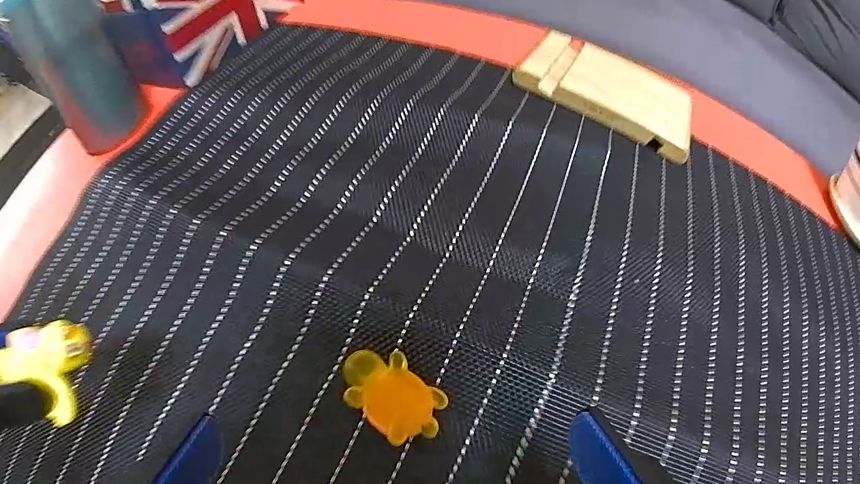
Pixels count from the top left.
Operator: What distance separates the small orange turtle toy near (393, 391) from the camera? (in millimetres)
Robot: It's about 151 mm away.
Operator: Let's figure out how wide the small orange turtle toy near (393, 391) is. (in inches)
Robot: Something like 1.0 in.
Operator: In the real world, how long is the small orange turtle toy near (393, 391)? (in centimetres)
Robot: Around 4.4 cm long.
